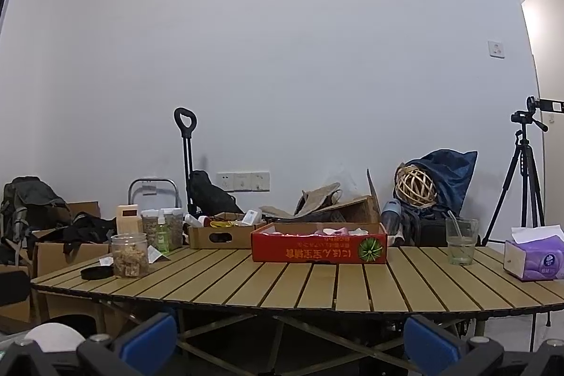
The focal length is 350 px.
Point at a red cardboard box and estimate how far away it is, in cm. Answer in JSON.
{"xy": [319, 249], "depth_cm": 81.4}
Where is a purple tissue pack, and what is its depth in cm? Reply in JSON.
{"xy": [538, 260], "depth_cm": 56.9}
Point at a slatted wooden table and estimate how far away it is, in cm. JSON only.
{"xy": [314, 286], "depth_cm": 64.8}
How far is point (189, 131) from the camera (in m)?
1.393
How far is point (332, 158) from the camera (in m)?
1.555
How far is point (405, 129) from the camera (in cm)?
149.1
